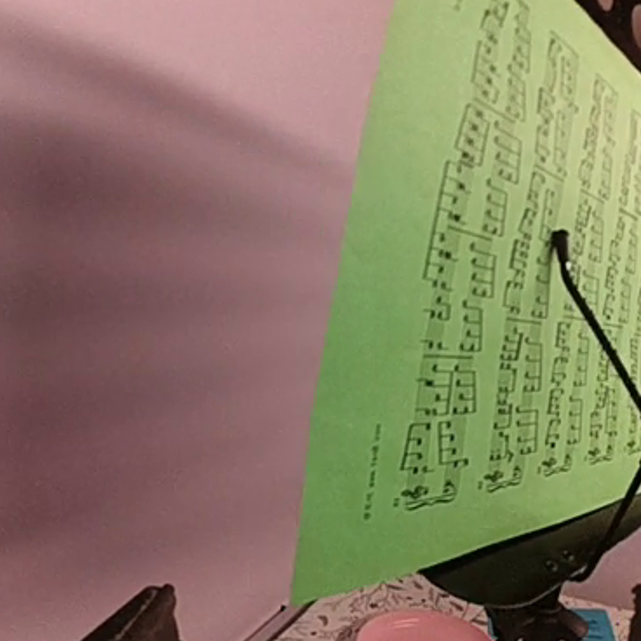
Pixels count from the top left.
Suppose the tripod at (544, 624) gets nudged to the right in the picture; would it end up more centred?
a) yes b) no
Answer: b
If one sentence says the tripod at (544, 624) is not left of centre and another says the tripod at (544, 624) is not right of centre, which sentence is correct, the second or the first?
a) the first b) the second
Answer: a
